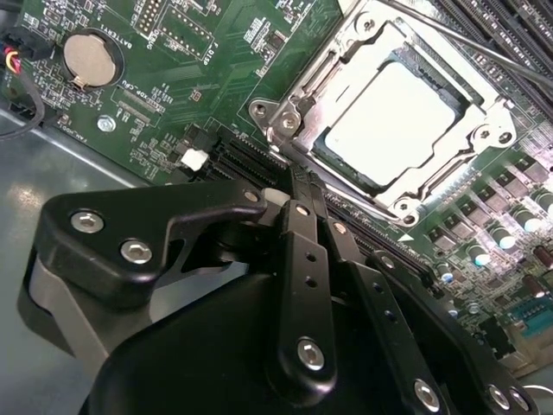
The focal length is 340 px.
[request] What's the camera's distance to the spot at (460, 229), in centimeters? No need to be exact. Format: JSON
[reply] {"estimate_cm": 17}
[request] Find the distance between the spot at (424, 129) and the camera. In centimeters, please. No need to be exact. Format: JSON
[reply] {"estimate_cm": 14}
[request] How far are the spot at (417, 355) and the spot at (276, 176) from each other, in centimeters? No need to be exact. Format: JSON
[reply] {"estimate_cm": 11}
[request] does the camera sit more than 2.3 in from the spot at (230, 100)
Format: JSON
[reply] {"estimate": true}
